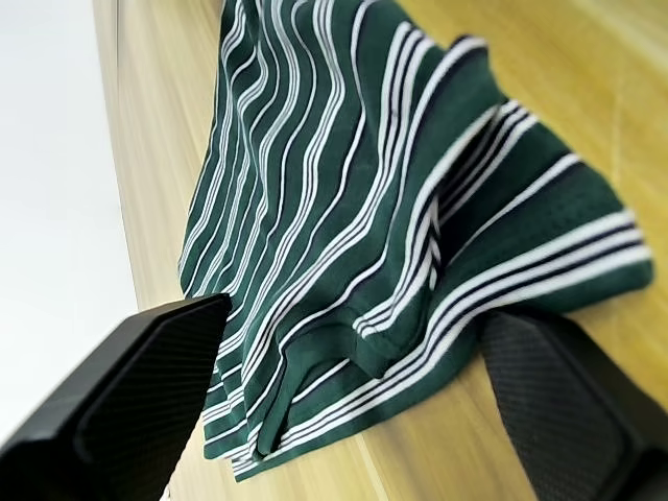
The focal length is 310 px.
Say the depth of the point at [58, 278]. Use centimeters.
Somewhere near 59.7 cm.
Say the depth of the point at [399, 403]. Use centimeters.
Somewhere near 12.2 cm.
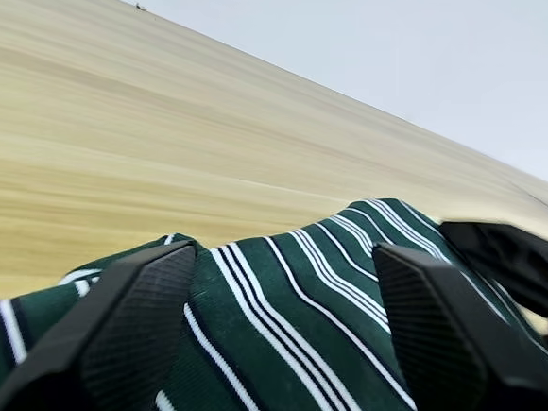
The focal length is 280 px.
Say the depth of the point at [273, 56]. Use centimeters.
Somewhere near 52.8 cm.
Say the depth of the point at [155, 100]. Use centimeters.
Somewhere near 25.3 cm.
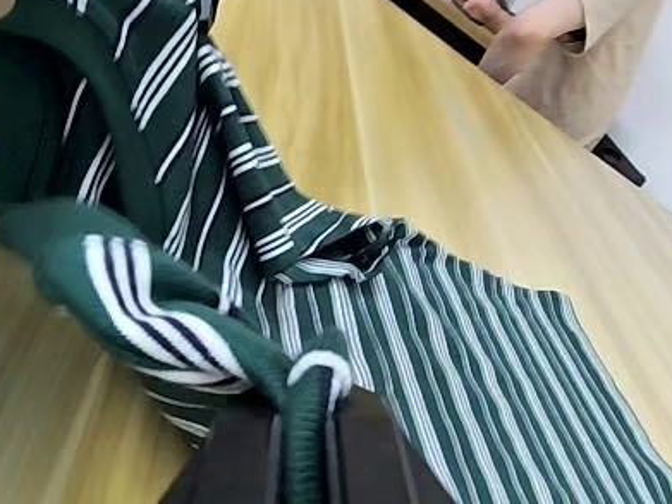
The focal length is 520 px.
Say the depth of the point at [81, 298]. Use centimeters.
Somewhere near 8.2 cm.
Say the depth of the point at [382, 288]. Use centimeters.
Somewhere near 30.8 cm.
